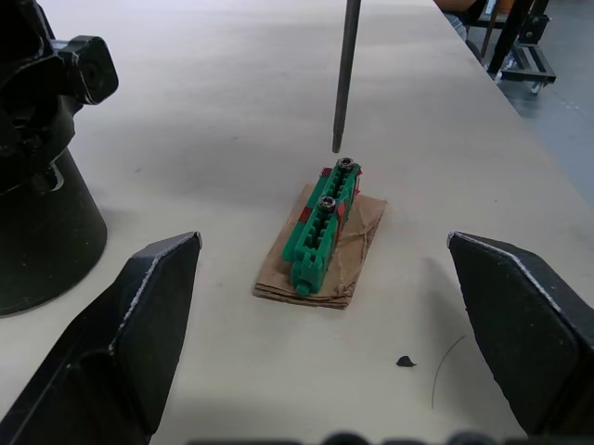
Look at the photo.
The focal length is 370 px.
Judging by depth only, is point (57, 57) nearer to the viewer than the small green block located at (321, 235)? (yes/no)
Yes.

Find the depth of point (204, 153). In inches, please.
6.1

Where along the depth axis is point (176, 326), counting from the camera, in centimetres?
8.3

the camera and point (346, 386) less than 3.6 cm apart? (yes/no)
No.

